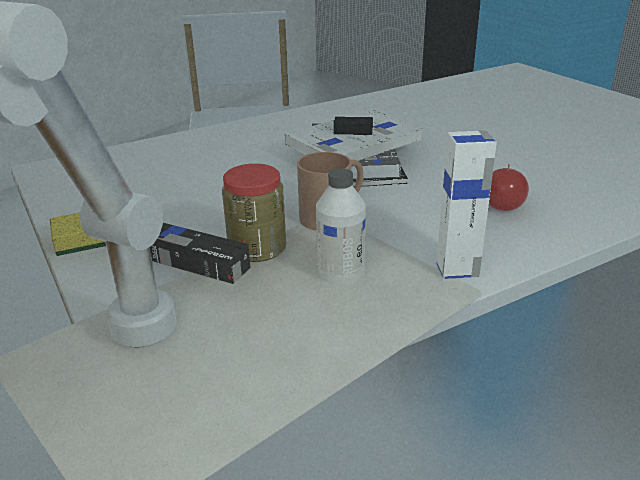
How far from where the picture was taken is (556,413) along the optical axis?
5.946ft

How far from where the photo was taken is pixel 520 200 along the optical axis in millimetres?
948

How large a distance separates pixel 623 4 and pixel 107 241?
6.386 ft

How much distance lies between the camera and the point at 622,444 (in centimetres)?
171.2

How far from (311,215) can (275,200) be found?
110 mm

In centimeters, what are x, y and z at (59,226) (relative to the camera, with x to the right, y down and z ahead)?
(-36.8, -1.9, 90.1)

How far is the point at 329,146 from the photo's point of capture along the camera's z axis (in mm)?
1073

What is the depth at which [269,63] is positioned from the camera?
8.794 ft

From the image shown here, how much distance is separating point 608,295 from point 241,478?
146.5 centimetres

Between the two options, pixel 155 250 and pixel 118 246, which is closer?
pixel 118 246

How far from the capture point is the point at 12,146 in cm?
313.7

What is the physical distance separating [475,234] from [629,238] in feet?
0.89

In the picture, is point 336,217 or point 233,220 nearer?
point 336,217

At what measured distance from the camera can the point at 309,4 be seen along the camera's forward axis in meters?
4.63

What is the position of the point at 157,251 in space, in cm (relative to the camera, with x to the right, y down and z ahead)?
(-21.8, 1.5, 85.6)

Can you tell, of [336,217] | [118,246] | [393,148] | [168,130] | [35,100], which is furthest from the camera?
[168,130]

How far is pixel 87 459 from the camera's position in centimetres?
58.0
